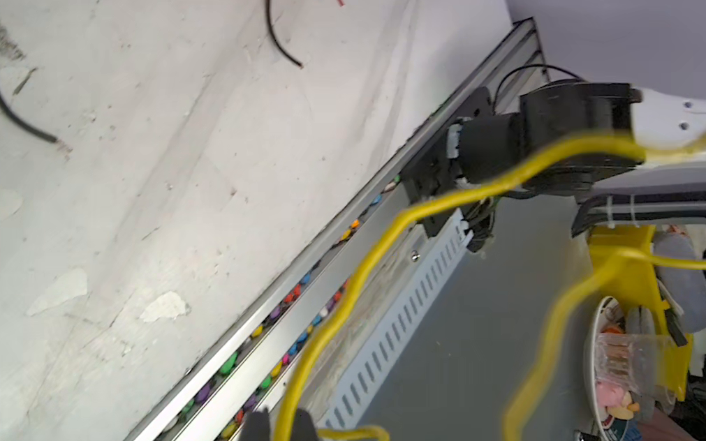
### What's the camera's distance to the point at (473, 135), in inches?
Roughly 18.7 in.

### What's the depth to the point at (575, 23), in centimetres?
It's about 69.9 cm away.

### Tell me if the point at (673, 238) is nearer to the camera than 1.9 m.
Yep

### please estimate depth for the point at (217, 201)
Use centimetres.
It's 28.2 cm away.

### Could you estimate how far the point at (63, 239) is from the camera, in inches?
8.3 in, roughly.

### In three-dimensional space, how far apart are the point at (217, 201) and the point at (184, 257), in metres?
About 0.038 m apart.

